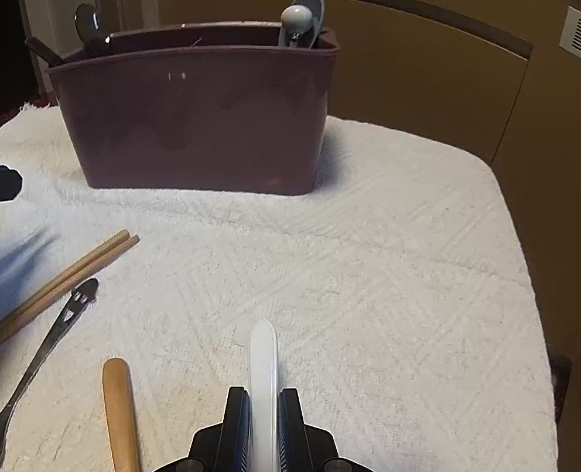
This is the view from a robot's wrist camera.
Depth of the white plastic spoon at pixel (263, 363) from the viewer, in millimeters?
147 millimeters.
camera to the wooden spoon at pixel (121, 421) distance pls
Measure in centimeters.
It's about 12.6 centimeters away.
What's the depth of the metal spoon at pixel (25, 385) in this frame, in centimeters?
About 13.5 centimeters.
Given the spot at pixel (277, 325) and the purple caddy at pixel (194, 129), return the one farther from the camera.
My answer is the purple caddy at pixel (194, 129).
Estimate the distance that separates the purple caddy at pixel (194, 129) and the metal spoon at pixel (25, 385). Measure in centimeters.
Looks like 18.0 centimeters.
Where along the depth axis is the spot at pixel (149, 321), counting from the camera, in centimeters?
Close to 17.1 centimeters.
